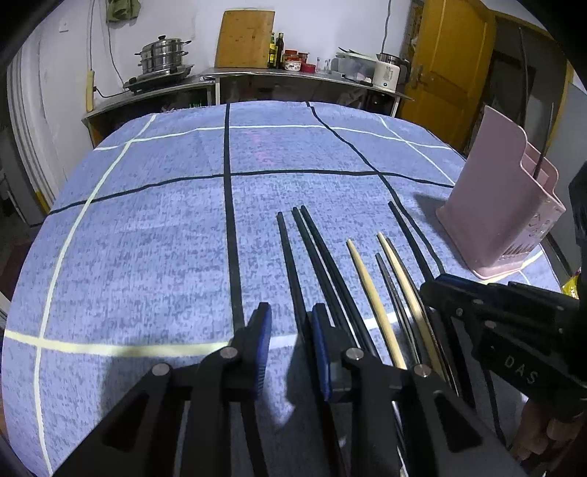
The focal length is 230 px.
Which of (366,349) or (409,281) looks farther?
(409,281)

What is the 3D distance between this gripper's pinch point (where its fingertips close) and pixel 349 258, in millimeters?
59

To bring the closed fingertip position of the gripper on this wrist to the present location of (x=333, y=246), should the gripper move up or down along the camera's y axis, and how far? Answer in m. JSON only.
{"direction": "up", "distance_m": 0.039}

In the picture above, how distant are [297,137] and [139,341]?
29.4 centimetres

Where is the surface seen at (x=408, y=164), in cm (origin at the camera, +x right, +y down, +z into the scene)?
(17.1, -12.8, 27.9)

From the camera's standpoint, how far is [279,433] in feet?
0.272

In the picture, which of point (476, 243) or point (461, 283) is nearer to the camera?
point (461, 283)

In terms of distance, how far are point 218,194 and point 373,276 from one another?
0.142 meters

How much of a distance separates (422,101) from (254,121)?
56.71 inches

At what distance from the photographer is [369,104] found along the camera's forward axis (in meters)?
1.309

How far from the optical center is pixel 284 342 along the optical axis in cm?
11.5

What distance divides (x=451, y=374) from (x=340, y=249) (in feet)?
0.396

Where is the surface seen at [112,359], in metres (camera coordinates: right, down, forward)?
(-0.103, 0.062, 0.089)

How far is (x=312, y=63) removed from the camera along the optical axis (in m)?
1.065

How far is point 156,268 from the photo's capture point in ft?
0.434

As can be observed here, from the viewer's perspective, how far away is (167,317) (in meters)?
0.113

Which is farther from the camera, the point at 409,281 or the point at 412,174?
the point at 412,174

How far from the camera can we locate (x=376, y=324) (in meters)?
0.127

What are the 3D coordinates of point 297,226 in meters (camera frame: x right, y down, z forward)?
(0.005, -0.019, 0.170)

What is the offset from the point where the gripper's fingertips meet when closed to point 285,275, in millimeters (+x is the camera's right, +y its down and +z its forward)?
(-3, -20, 12)

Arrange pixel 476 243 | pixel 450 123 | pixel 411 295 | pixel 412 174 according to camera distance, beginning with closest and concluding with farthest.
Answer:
1. pixel 411 295
2. pixel 476 243
3. pixel 412 174
4. pixel 450 123

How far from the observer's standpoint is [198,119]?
31.6cm

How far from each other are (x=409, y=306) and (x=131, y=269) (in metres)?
0.193

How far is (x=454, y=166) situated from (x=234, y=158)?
395 mm

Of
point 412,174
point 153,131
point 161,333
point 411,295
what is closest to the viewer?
point 161,333

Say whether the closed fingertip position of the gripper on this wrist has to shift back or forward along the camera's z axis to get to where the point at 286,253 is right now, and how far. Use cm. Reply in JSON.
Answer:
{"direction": "forward", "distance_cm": 2.3}

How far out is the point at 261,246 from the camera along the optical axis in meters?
0.155
